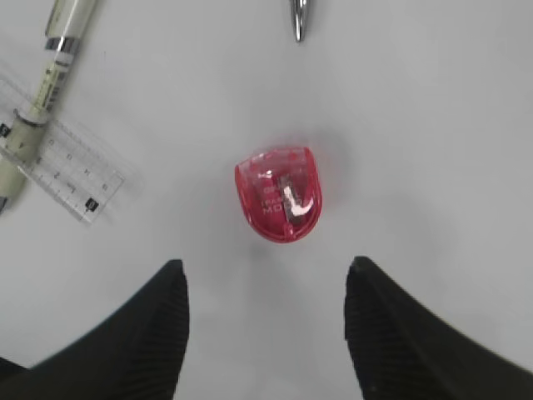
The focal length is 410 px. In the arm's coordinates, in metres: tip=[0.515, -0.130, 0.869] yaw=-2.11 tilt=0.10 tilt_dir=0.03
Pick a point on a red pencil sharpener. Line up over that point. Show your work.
Red pencil sharpener: at (278, 183)
Where the gripper would land: (269, 195)
Offset right in the picture ≈ 0.004 m
Offset up in the picture ≈ 0.005 m
Picture right, in the arm's axes = (cos(yaw), sin(yaw)) = (cos(-2.11), sin(-2.11)) = (-0.513, -0.858)
Picture up, in the arm's axes = (-sin(yaw), cos(yaw)) = (0.858, -0.513)
Move = offset right × picture right + offset up × picture up = 0.004 × (-0.513, -0.858) + 0.005 × (0.858, -0.513) = (0.002, -0.006) m
Target = tip + move = (0.515, -0.130) + (0.002, -0.006) = (0.517, -0.136) m
Distance to move = √(0.002² + (-0.006)²) = 0.006 m
Lined up to begin with (within 0.02 m)? 0.006 < 0.02, so yes
